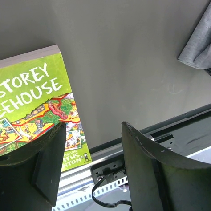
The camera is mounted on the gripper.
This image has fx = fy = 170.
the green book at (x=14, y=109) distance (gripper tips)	0.112 m
